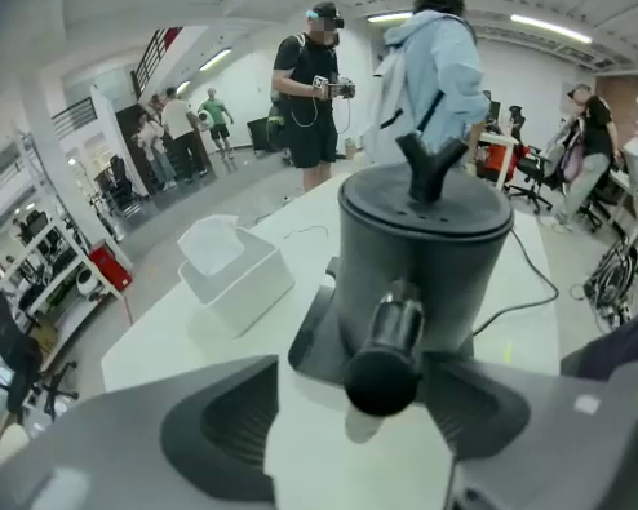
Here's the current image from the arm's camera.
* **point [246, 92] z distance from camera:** 3.45 m.
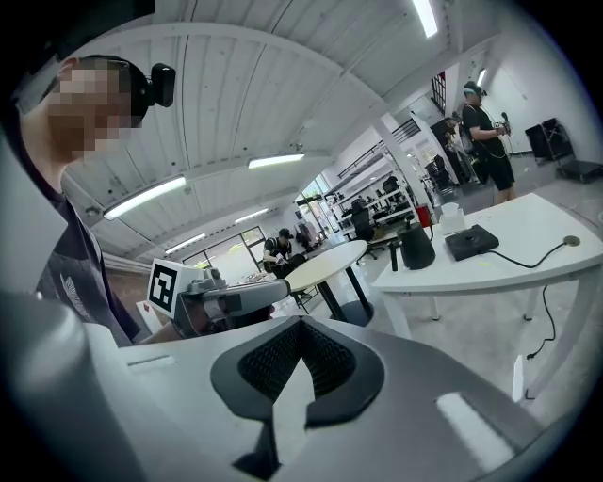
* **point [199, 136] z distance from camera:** 1.34 m.
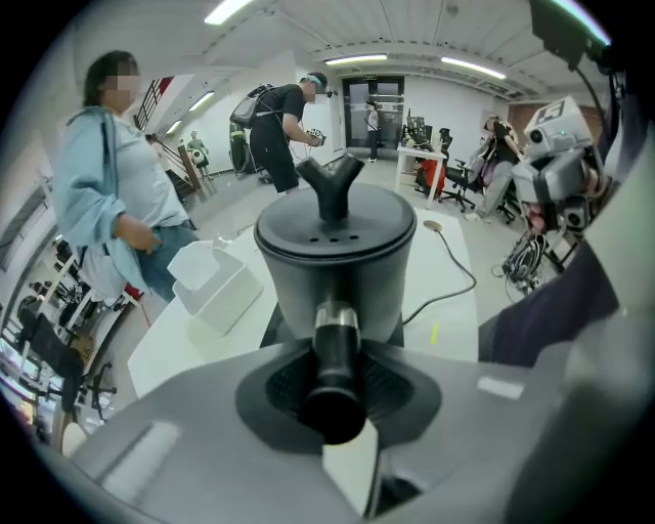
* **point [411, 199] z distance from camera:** 2.15 m.
